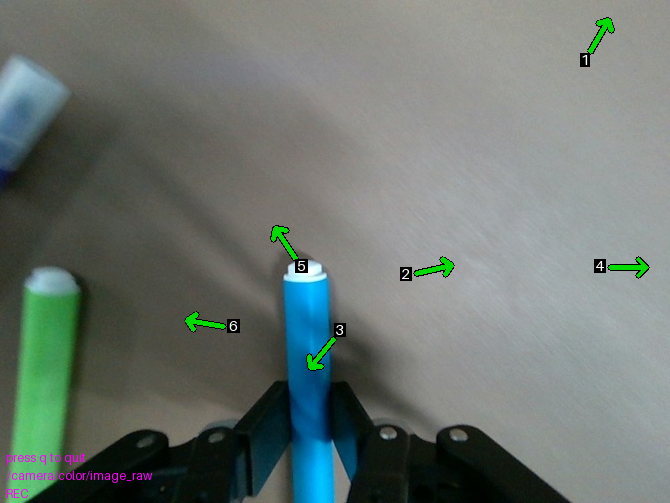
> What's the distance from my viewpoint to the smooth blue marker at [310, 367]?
13.8 centimeters
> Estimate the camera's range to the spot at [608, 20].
13.5 centimeters
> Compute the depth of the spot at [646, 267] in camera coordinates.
14.8 centimeters
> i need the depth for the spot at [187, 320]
14.6 centimeters
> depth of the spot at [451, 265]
14.6 centimeters
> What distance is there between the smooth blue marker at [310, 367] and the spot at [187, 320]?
4.8 centimeters
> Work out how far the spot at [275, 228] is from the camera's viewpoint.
14.3 centimeters
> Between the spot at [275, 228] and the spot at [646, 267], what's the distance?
13.6 centimeters
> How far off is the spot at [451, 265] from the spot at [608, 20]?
9.7 centimeters
